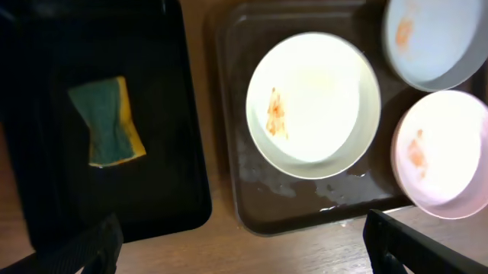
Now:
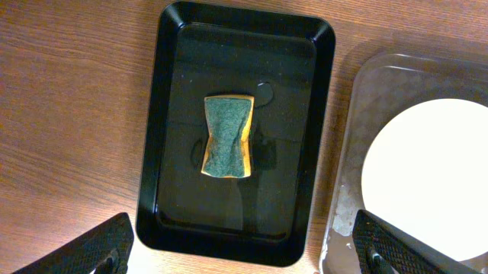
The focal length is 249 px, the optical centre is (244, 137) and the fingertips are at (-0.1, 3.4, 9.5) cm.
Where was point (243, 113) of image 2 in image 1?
[114, 94]
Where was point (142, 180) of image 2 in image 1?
[23, 193]
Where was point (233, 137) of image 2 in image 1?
[111, 120]
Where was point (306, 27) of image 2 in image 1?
out of view
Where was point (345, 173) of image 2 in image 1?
[236, 126]
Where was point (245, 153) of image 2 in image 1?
[132, 133]
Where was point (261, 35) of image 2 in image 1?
[109, 12]
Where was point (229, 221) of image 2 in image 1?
[142, 204]
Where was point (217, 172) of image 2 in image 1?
[106, 160]
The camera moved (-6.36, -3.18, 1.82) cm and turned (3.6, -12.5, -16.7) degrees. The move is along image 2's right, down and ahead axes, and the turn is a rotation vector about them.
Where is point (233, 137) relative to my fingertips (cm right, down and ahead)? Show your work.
In image 1: (111, 120)
Lens distortion: small
Corrected for the turn = (111, 120) rotated by (-3.6, 12.5, 16.7) degrees = (181, 109)
Shift in x = 181 - 233 = -52 px
Pixels from centre = 181 - 244 = -63 px
Depth = (focal length × move right - pixels from centre × move ahead) / shift = (249 × (-6.36) - (-63) × 1.82) / (-52) = (-1583.64 - (-114.66)) / (-52) = -1468.98 / (-52) = 28.2 cm
Right of the camera = (x - centre x) × depth / focal length = (233 - 244) × 28.2 / 249 = -1.2 cm
Down from the camera = (y - centre y) × depth / focal length = (137 - 137) × 28.2 / 249 = 0.0 cm
Offset = (right, down, depth) - fingertips = (-1.2, 0.0, 28.2) - (-0.1, 3.4, 9.5) = (-1.1, -3.4, 18.7) cm
Between the fingers? no
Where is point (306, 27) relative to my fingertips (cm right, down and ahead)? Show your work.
In image 1: out of view, so can't triangulate
Depth by eye ≈ 27.7 cm
Right of the camera ≈ 7.0 cm
Down from the camera ≈ -12.5 cm
Offset = (right, down, depth) - fingertips = (7.0, -12.5, 27.7) - (-0.1, 3.4, 9.5) = (7.1, -15.9, 18.2) cm
Between the fingers? no
